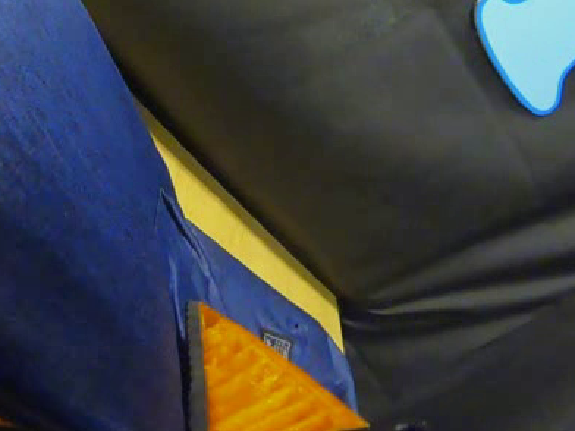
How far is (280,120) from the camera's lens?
1.508 ft

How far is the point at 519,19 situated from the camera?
15.51 inches

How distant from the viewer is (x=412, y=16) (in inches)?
15.33

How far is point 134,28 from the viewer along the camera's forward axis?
390 mm

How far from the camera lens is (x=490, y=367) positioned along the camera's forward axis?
2.532 feet

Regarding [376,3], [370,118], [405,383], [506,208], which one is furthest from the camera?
[405,383]

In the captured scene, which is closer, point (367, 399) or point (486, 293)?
point (486, 293)

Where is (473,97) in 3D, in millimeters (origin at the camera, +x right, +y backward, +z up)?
(196, -448, 125)

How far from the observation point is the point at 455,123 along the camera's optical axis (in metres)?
0.467

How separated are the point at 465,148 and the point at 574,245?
0.309 metres

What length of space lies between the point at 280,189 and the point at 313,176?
0.041 metres

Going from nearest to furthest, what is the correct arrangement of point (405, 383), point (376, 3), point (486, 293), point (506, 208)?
1. point (376, 3)
2. point (506, 208)
3. point (486, 293)
4. point (405, 383)

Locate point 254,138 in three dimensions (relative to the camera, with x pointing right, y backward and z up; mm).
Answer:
(-33, -475, 89)

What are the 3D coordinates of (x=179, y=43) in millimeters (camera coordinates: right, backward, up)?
(-98, -400, 181)

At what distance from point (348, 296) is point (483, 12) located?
439 millimetres

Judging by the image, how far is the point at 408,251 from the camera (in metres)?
0.590

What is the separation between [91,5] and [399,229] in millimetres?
444

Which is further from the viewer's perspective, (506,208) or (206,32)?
(506,208)

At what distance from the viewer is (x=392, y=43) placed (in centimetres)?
40.6

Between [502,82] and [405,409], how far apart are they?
714 mm

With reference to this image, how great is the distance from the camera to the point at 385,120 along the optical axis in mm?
461

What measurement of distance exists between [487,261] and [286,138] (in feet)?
1.171
